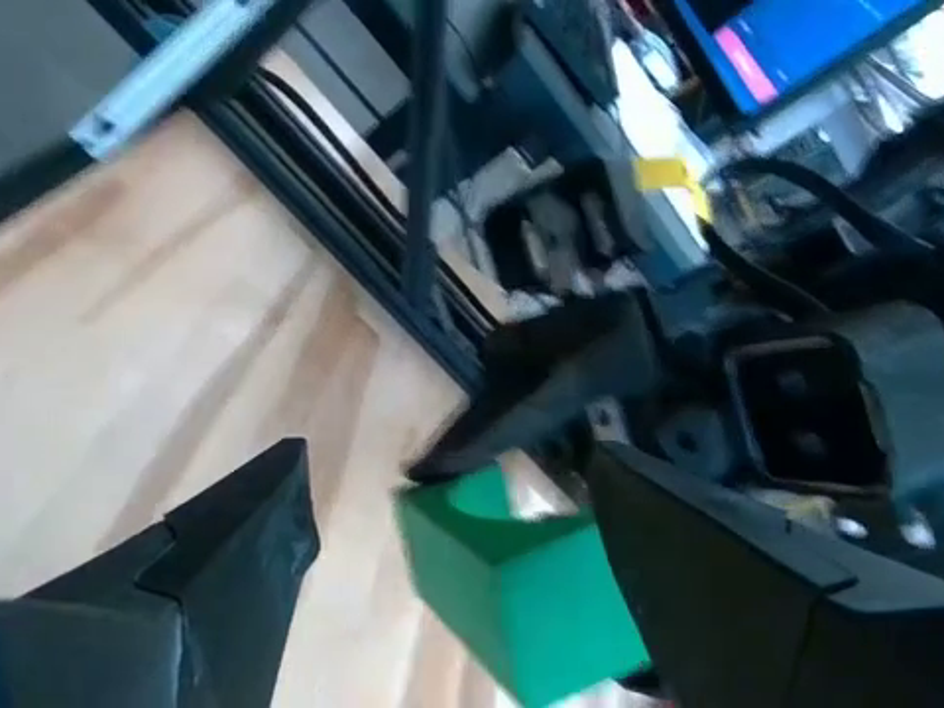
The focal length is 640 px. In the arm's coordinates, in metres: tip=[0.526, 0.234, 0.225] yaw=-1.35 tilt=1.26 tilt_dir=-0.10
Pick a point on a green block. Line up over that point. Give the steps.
Green block: at (512, 577)
Where the gripper would land: below the picture
Error right in the picture ≈ 0.028 m
Error up in the picture ≈ -0.006 m (as if seen from straight overhead; perspective puts the point's pixel above the landing spot)
Picture right, in the arm's axes = (cos(yaw), sin(yaw)) = (cos(-1.35), sin(-1.35)) = (0.219, -0.976)
Picture up, in the arm's axes = (-sin(yaw), cos(yaw)) = (0.976, 0.219)
Move = error right × picture right + error up × picture up = 0.028 × (0.219, -0.976) + (-0.006) × (0.976, 0.219) = (0.000, -0.029) m
Goal = tip + move = (0.526, 0.234) + (0.000, -0.029) = (0.526, 0.205) m
Length of the move = √(0.000² + (-0.029)²) = 0.029 m
Lined up to begin with (within 0.02 m)? 0.029 ≥ 0.02, so no
